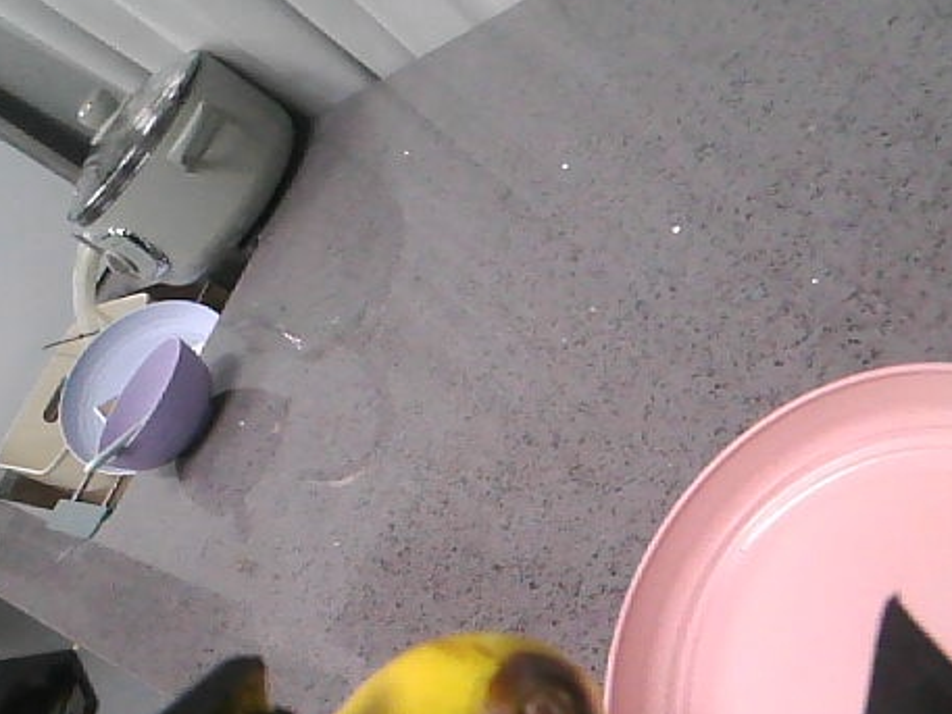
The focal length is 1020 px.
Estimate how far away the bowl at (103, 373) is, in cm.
124.7
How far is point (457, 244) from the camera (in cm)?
74.6
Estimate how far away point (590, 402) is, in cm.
52.7
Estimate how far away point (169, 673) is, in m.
0.74
